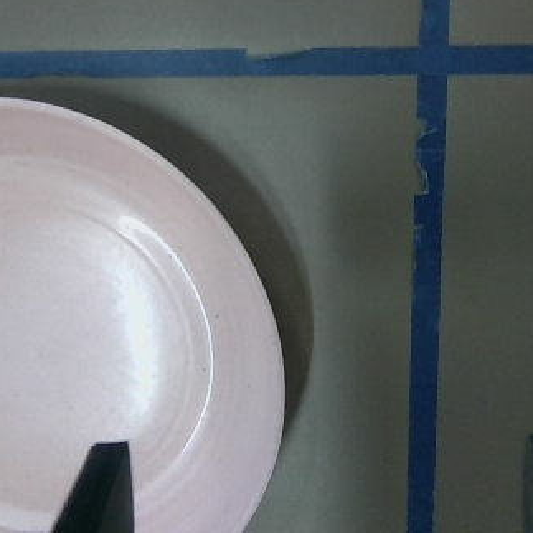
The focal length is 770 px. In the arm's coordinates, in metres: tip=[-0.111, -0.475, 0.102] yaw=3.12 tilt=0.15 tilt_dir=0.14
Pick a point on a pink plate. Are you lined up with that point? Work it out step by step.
Pink plate: at (2, 289)
Spot straight below the gripper: (349, 304)
Offset right in the picture ≈ -0.133 m
Offset up in the picture ≈ 0.004 m
Picture right, in the arm's axes = (cos(yaw), sin(yaw)) = (cos(3.12), sin(3.12)) = (-1.000, 0.022)
Picture up, in the arm's axes = (-sin(yaw), cos(yaw)) = (-0.022, -1.000)
Move = offset right * picture right + offset up * picture up = -0.133 * (-1.000, 0.022) + 0.004 * (-0.022, -1.000) = (0.133, -0.007) m
Goal = tip + move = (-0.111, -0.475) + (0.133, -0.007) = (0.022, -0.482) m
Length of the move = sqrt(0.133^2 + (-0.007)^2) = 0.133 m
Lined up (within 0.02 m)? 0.133 >= 0.02, so no
